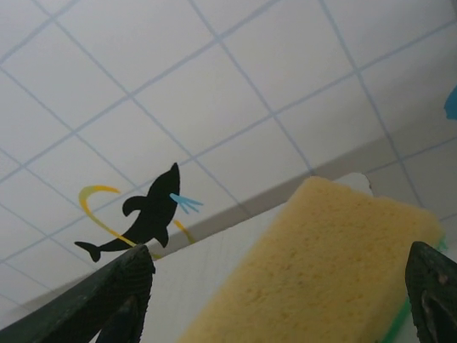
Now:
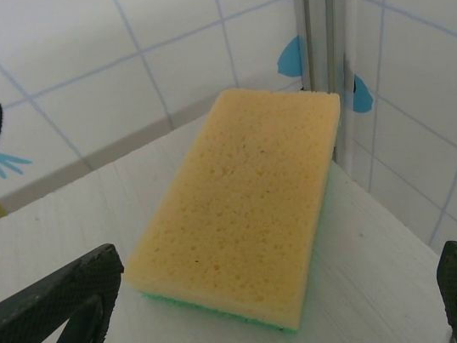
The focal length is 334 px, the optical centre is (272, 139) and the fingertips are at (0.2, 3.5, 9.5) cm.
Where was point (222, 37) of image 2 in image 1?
[359, 88]
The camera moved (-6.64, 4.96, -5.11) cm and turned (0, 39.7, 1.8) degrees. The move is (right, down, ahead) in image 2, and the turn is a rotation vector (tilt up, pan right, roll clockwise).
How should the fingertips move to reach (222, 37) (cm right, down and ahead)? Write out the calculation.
In image 1: (359, 88)
Lens distortion: small
With the camera's turn undone = (359, 88) rotated by (0, -39.7, -1.8) degrees = (114, 85)
Parallax in x = 114 - 222 = -108 px
Pixels from centre = 114 - 272 = -158 px
Depth = (focal length * move right - pixels from centre * move ahead) / parallax = (334 * (-6.64) - (-158) * (-5.11)) / (-108) = (-2217.76 - 807.38) / (-108) = -3025.14 / (-108) = 28.0 cm
Right of the camera = (x - centre x) * depth / focal length = (222 - 272) * 28.0 / 334 = -4.2 cm
Down from the camera = (y - centre y) * depth / focal length = (37 - 139) * 28.0 / 334 = -8.6 cm
Offset = (right, down, depth) - fingertips = (-4.2, -8.6, 28.0) - (0.2, 3.5, 9.5) = (-4.4, -12.1, 18.5) cm
Between the fingers? no
